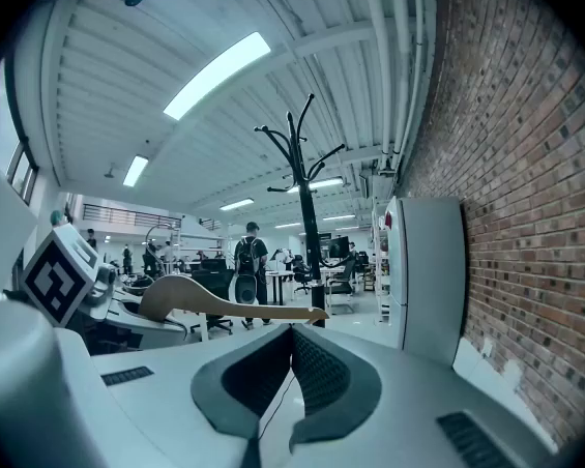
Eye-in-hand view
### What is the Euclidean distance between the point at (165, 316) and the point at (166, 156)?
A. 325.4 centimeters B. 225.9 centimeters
A. 325.4 centimeters

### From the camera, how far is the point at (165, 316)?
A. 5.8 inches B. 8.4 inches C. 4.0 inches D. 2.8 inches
A. 5.8 inches

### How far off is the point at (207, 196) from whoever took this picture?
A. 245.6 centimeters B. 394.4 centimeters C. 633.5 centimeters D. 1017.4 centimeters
B. 394.4 centimeters

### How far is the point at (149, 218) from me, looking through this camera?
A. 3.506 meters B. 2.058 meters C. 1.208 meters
A. 3.506 meters

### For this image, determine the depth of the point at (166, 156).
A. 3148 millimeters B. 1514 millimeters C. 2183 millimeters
C. 2183 millimeters

